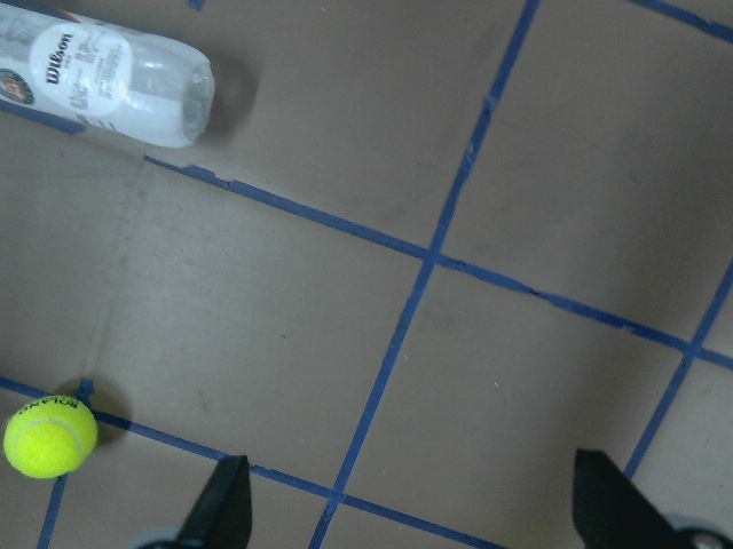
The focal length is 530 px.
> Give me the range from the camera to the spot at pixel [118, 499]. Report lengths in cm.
49.5 centimetres.
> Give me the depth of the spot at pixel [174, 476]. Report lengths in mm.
489 millimetres.
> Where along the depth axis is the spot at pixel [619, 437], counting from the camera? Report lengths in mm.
467 millimetres.
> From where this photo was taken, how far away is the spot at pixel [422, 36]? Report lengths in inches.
16.0 inches.
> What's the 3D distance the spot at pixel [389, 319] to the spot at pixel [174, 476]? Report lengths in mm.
250 millimetres.
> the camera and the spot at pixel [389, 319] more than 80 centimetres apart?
No.
